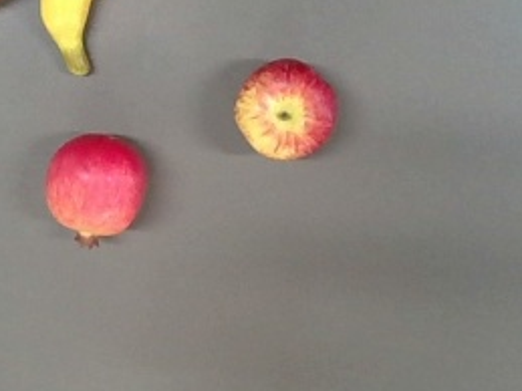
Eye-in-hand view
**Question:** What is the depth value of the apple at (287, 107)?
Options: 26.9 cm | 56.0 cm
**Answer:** 56.0 cm

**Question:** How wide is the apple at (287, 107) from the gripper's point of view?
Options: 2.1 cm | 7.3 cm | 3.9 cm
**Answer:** 7.3 cm

